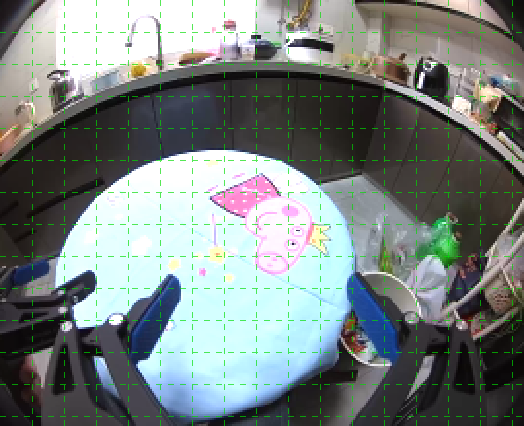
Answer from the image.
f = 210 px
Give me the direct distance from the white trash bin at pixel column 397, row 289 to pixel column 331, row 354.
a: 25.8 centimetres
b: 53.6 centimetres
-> a: 25.8 centimetres
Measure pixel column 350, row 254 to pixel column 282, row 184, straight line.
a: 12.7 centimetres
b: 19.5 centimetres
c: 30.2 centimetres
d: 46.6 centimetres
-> b: 19.5 centimetres
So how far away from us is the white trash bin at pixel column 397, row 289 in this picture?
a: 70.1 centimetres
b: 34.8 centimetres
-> b: 34.8 centimetres
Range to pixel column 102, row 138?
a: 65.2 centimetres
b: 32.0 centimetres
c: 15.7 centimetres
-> a: 65.2 centimetres
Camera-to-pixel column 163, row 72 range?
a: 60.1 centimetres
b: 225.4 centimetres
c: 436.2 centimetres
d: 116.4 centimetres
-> a: 60.1 centimetres
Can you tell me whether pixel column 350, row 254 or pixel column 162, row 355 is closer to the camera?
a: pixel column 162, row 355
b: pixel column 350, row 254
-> a: pixel column 162, row 355
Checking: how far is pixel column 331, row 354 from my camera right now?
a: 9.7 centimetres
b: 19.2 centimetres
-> b: 19.2 centimetres
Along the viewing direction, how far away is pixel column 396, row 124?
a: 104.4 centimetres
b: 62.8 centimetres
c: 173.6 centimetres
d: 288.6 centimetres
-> a: 104.4 centimetres
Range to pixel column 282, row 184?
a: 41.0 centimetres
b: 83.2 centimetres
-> a: 41.0 centimetres
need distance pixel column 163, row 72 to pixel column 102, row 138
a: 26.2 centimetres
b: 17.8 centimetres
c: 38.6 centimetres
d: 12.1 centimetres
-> c: 38.6 centimetres
